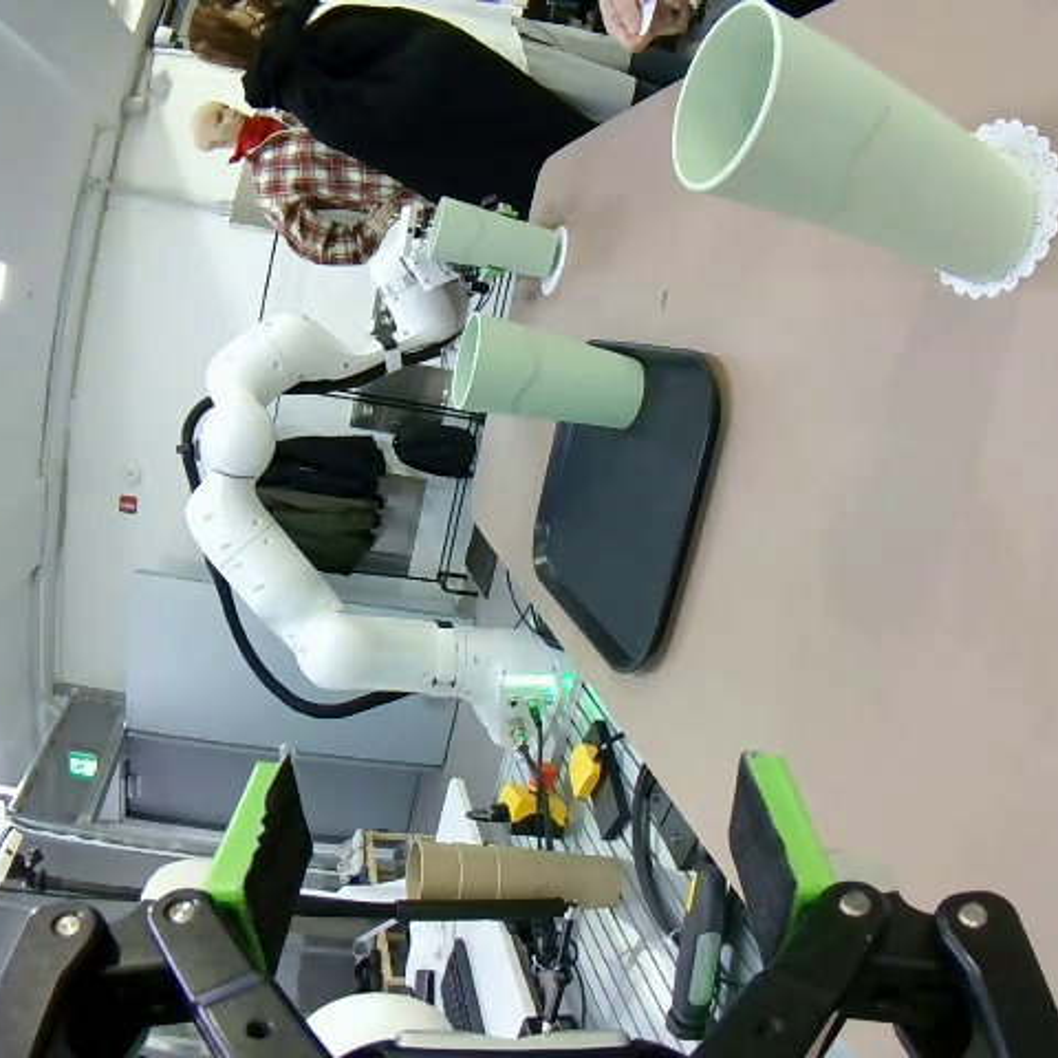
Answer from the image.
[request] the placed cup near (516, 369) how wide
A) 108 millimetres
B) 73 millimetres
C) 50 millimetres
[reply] B
